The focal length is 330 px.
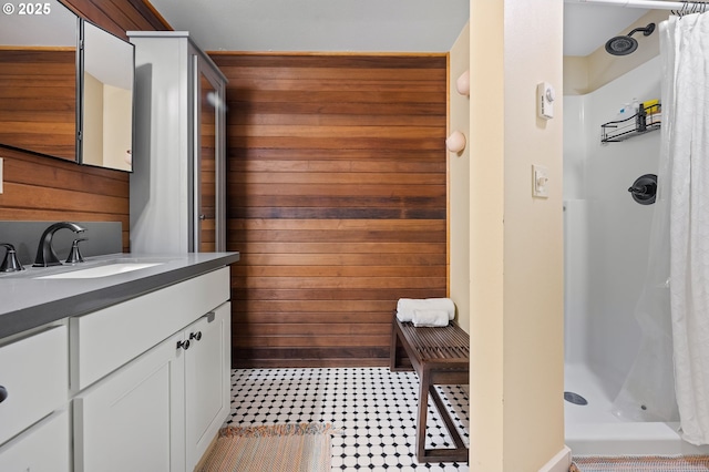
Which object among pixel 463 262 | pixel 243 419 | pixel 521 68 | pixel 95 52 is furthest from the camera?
pixel 463 262

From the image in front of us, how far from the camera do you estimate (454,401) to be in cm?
199

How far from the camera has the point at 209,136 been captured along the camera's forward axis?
1991 mm

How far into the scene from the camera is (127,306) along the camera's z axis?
86 cm

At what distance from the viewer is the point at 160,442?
3.31 ft

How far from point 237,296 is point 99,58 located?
62.2 inches

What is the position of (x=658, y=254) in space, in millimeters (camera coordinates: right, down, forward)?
(1335, 80, 1435)

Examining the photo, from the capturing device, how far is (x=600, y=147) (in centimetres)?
209

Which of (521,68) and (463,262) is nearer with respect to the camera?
(521,68)

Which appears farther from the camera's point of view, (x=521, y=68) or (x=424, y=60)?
(x=424, y=60)

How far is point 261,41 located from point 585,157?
7.68 feet

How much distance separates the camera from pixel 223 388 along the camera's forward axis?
152cm

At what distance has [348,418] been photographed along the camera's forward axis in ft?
5.85

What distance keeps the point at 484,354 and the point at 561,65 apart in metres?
1.11

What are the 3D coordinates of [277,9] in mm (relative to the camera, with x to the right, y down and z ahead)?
(-458, -1349, 1945)

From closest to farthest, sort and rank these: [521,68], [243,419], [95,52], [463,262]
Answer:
[521,68]
[95,52]
[243,419]
[463,262]

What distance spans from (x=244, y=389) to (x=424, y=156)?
6.66 feet

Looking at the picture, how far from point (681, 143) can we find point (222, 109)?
2.40 metres

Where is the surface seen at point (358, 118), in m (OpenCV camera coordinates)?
(0.03, -0.87, 2.40)

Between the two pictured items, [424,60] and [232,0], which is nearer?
[232,0]

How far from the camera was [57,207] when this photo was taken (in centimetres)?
138

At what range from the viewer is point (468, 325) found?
1.98 meters

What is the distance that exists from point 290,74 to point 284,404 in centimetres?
223
